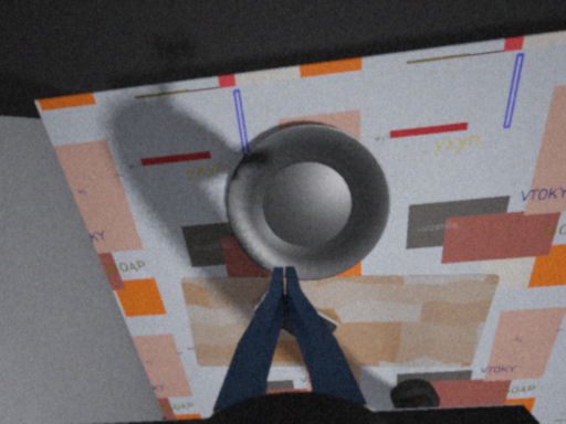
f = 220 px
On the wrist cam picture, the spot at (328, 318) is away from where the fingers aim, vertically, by 23 centimetres down.
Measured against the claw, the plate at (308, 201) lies right.
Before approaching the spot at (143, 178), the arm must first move 21 centimetres left and 2 centimetres up.
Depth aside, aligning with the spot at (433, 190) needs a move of 23 centimetres right and 0 centimetres up.
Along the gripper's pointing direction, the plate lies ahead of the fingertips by 21 centimetres.
